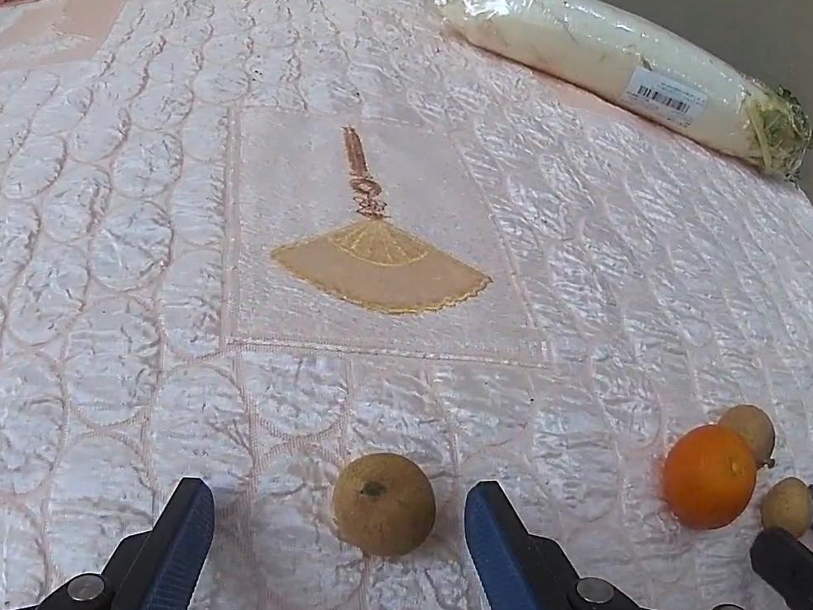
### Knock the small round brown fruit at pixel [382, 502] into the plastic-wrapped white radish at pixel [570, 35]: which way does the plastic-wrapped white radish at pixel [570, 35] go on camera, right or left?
right

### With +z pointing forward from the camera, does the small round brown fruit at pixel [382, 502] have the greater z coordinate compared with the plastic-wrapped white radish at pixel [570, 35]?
no

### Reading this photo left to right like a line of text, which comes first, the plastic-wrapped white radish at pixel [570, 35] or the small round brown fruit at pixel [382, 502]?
the small round brown fruit

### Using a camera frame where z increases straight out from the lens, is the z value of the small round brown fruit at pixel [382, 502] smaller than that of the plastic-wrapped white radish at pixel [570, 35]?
yes

